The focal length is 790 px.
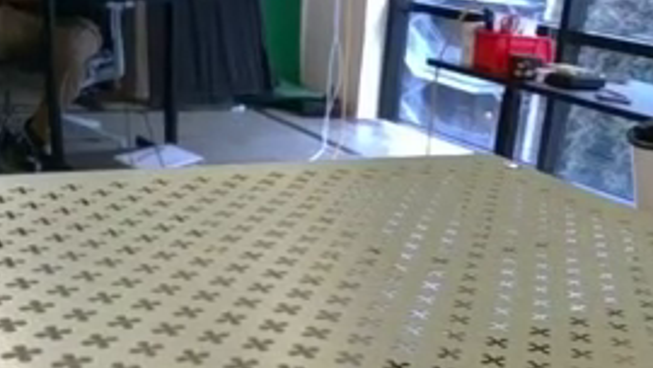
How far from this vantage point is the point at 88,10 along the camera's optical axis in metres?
3.760

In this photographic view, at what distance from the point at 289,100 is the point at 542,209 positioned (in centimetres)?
483.4

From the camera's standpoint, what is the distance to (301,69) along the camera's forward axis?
550.7 cm

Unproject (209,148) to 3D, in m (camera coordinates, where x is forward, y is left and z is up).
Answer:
(3.908, 0.533, 0.152)

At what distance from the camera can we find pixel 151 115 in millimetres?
3941

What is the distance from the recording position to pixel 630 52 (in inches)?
143.95

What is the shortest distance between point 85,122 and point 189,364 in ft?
12.503

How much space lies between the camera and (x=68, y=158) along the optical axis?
11.739ft

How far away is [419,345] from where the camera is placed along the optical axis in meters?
0.203

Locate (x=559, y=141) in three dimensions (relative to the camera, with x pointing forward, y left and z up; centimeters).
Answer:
(410.9, -124.9, 23.0)

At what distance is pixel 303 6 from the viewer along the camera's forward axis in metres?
5.431

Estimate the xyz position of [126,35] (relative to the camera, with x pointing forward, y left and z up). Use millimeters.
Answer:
(3859, 875, 655)

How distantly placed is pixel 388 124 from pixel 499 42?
2344 millimetres

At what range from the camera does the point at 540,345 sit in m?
0.204

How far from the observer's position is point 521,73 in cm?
260.8
